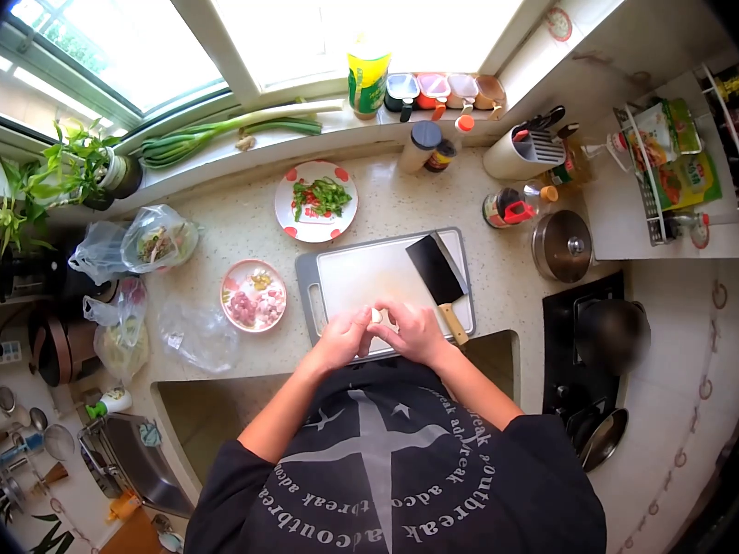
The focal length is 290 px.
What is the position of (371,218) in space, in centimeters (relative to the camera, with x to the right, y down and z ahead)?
(0.5, -14.8, 71.6)

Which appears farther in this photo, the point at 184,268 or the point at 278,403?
the point at 184,268

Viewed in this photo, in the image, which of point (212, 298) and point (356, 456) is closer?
point (356, 456)

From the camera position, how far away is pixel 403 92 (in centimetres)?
51.4

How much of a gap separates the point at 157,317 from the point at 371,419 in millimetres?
706

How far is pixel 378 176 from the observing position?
715 mm

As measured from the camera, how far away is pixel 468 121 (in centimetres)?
46.8

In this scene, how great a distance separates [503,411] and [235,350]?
25.47 inches

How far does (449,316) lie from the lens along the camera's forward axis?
2.270ft

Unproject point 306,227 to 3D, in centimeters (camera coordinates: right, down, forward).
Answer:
(-15.6, -12.2, 68.6)

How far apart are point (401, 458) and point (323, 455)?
97 mm

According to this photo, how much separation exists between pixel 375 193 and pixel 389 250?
0.506ft

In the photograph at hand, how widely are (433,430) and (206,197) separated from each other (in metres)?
0.75

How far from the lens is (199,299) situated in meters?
0.69

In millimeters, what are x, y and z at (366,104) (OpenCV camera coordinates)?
(-4, -322, 464)

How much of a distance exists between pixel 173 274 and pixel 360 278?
545 mm

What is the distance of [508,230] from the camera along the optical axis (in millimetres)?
737

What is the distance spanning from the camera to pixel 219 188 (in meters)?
0.66

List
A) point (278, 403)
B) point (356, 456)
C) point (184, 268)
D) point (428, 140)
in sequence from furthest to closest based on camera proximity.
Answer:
1. point (184, 268)
2. point (428, 140)
3. point (278, 403)
4. point (356, 456)

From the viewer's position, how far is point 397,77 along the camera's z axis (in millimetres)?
501

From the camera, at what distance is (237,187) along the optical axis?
67.1 cm

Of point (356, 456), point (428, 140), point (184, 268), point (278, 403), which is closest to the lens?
point (356, 456)

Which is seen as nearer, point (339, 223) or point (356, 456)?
point (356, 456)
